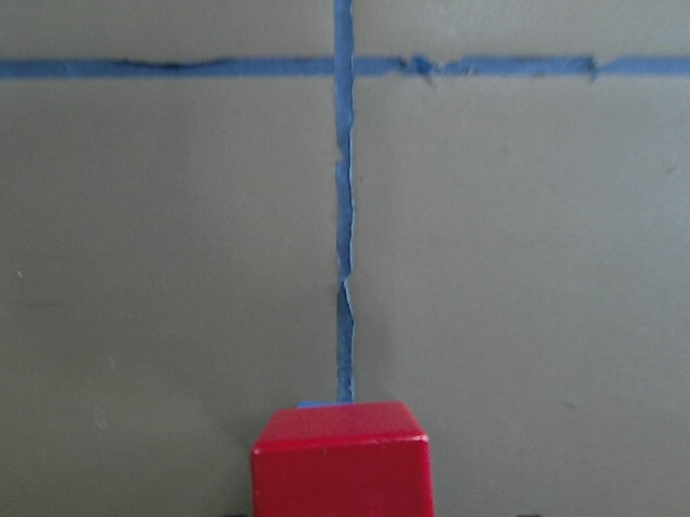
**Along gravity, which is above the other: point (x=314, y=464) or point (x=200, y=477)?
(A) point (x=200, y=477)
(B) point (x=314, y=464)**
B

